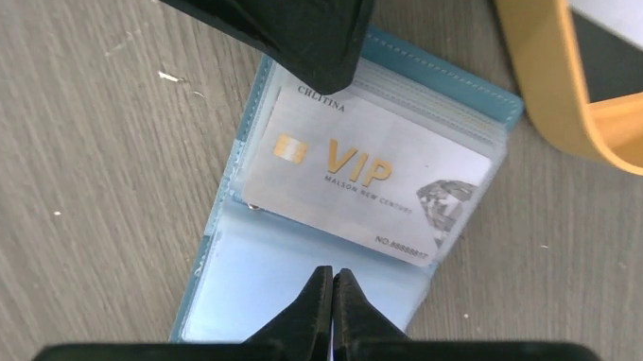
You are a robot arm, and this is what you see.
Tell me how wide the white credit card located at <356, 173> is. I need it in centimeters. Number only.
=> 5.2
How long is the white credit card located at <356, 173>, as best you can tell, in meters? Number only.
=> 0.087
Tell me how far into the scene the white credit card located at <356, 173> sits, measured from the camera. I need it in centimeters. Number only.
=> 15.6
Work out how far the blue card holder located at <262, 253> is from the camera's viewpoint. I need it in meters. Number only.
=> 0.170
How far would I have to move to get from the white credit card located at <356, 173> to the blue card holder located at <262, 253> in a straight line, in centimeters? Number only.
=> 5.2
